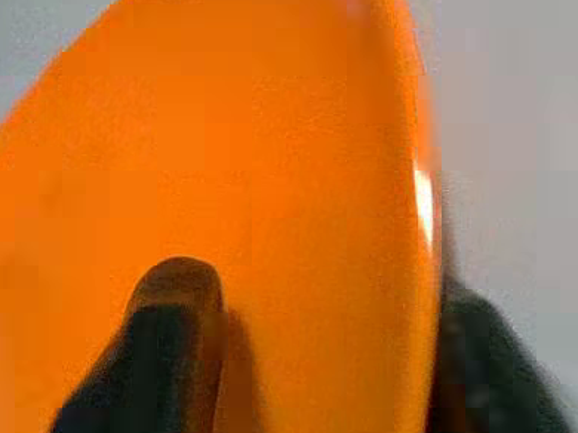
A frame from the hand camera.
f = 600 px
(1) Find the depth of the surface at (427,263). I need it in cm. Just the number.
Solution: 8
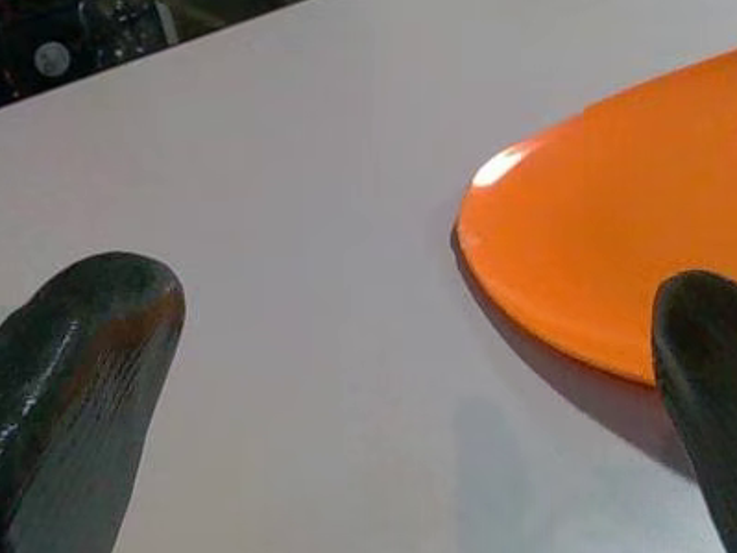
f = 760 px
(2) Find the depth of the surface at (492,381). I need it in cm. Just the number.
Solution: 28
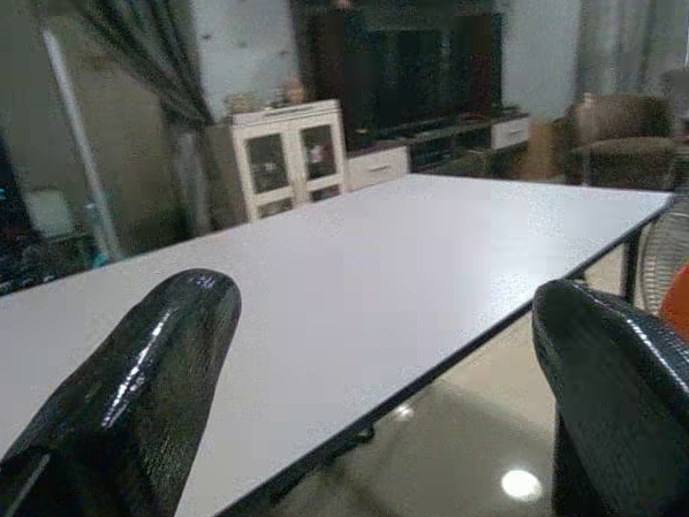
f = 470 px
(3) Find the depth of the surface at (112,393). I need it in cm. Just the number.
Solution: 6
